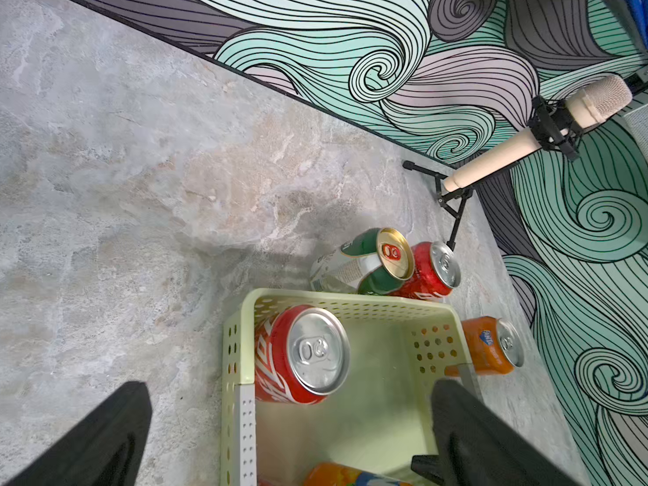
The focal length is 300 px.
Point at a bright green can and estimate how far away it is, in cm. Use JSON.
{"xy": [369, 265], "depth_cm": 29.5}
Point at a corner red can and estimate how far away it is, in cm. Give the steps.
Location: (302, 349)
Edge pixels: (255, 354), (350, 354)
Span in the image = 350 - 255 = 95 px
Physical span ~ 7.0 cm
Depth = focal length * physical span / span in the image = 300 * 7.0 / 95 = 22.1 cm
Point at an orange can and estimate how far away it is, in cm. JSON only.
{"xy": [495, 344], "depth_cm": 34.5}
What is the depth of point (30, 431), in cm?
20.0
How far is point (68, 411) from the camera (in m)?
0.213
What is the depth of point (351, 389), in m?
0.342
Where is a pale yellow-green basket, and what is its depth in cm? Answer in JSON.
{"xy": [366, 430], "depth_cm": 33.3}
